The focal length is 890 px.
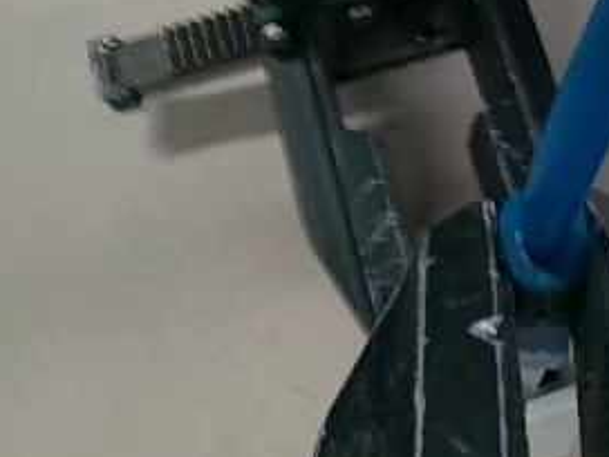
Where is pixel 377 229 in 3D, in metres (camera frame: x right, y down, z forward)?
(0.011, 0.000, 0.129)

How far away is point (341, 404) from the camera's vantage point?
0.070 m

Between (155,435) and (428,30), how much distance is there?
0.080 meters

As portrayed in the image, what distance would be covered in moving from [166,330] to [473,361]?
0.328ft

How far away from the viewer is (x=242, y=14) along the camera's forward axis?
0.511 ft

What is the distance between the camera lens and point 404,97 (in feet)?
0.567

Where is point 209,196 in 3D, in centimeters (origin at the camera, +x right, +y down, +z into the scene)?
(-1.7, -0.6, 16.9)

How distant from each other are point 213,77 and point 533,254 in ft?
0.312

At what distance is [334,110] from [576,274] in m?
0.063

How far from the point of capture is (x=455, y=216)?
0.083m

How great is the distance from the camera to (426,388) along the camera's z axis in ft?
0.216

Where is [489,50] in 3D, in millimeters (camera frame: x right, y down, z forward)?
(29, -28, 134)

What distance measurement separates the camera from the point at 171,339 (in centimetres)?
15.9

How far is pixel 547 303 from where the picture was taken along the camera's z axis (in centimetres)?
8.1

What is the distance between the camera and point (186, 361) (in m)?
0.157

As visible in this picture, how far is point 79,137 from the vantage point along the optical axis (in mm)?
178
